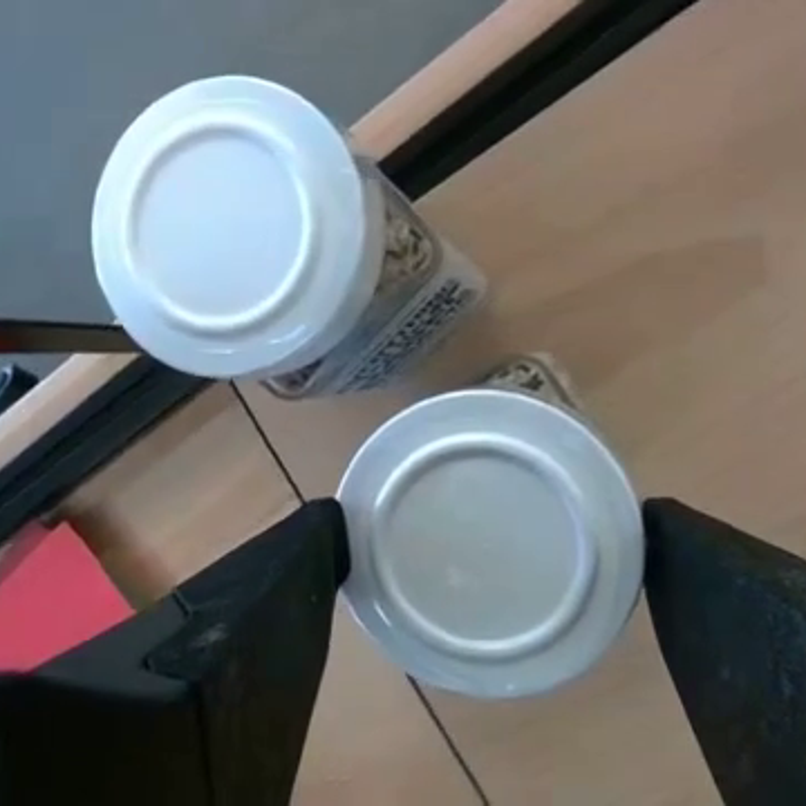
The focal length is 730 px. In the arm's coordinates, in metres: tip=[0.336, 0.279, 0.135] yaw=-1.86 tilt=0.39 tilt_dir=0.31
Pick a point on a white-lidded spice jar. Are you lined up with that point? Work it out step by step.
White-lidded spice jar: pixel (491, 533)
Where the gripper would land: (481, 534)
Error right in the picture ~ 0.002 m
Error up in the picture ~ 0.001 m
Picture right, in the arm's axes = (cos(yaw), sin(yaw)) = (cos(-1.86), sin(-1.86)) = (-0.285, -0.958)
Picture up, in the arm's axes = (-sin(yaw), cos(yaw)) = (0.958, -0.285)
Move = error right * picture right + error up * picture up = 0.002 * (-0.285, -0.958) + 0.001 * (0.958, -0.285) = (0.000, -0.002) m
Goal = tip + move = (0.336, 0.279) + (0.000, -0.002) = (0.336, 0.277) m
Distance to move = sqrt(0.000**2 + (-0.002)**2) = 0.002 m
Lined up (within 0.02 m)? 0.002 < 0.02, so yes
